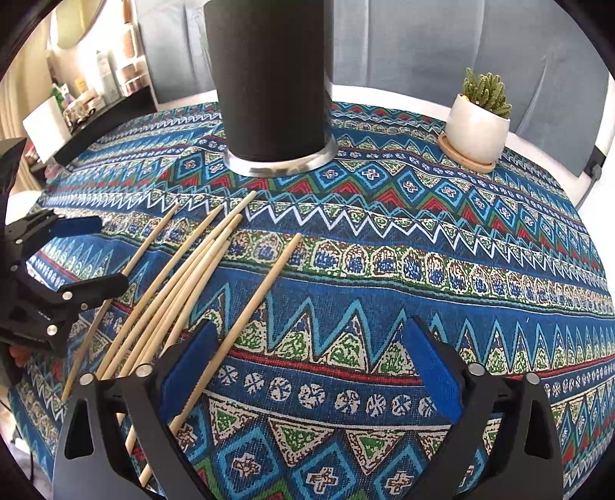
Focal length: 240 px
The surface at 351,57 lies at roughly 32.1 cm from the camera.
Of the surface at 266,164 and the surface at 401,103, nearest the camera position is the surface at 266,164.
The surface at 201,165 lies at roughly 21.9 cm from the camera.
